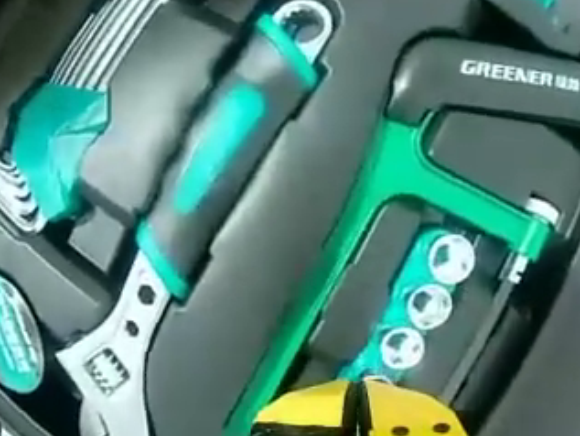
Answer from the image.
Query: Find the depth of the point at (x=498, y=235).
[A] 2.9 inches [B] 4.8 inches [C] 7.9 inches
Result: [B] 4.8 inches
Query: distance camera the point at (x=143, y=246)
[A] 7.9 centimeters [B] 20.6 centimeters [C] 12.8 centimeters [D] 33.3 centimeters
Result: [C] 12.8 centimeters
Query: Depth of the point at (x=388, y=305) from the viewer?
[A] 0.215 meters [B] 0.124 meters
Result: [B] 0.124 meters
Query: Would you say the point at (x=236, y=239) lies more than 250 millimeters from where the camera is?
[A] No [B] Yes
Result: [A] No
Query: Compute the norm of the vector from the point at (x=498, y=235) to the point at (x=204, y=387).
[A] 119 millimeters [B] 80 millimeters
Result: [A] 119 millimeters
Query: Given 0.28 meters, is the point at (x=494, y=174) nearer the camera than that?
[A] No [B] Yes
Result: [B] Yes
